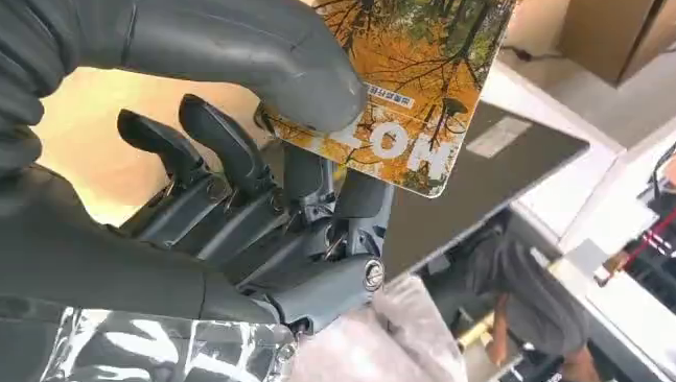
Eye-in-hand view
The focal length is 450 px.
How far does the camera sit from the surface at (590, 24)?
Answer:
About 664 millimetres.
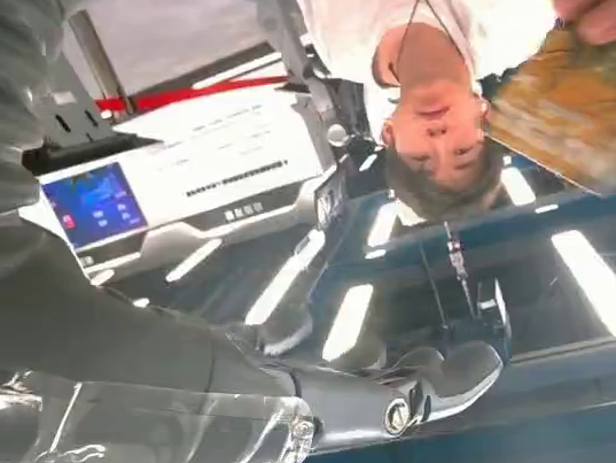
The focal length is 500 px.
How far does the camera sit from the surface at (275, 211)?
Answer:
About 7054 millimetres.
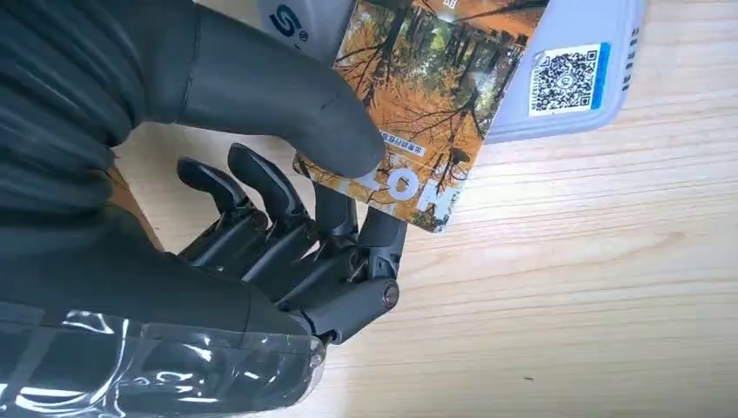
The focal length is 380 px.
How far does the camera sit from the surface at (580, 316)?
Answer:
About 228 millimetres.
